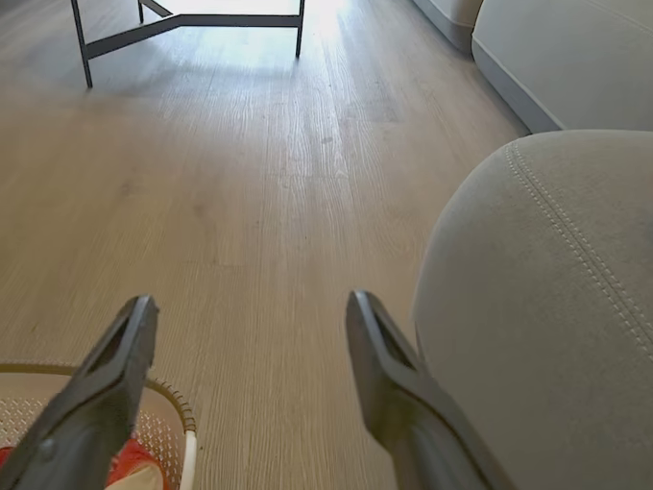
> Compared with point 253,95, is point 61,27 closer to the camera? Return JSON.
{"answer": false}
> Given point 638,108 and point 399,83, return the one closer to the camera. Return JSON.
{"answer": "point 638,108"}
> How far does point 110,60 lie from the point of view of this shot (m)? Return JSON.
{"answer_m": 1.45}
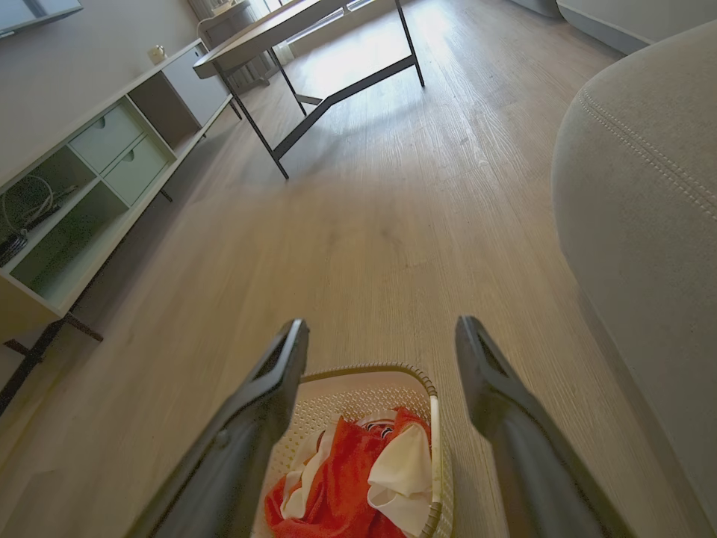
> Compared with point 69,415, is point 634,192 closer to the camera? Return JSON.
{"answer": true}
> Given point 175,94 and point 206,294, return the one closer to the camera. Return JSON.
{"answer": "point 206,294"}
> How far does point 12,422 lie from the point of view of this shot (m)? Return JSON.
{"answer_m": 1.16}
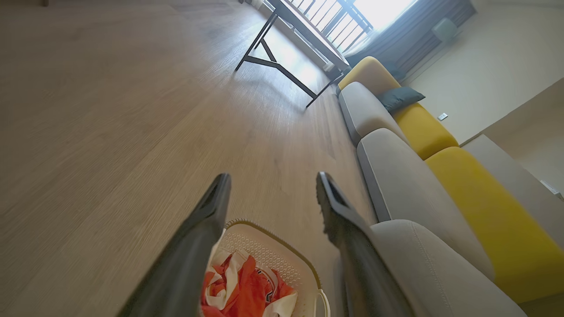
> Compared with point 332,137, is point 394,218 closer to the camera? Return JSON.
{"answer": true}
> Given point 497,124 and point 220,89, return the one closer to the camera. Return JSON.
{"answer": "point 220,89"}
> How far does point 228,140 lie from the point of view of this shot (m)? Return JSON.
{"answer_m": 0.90}
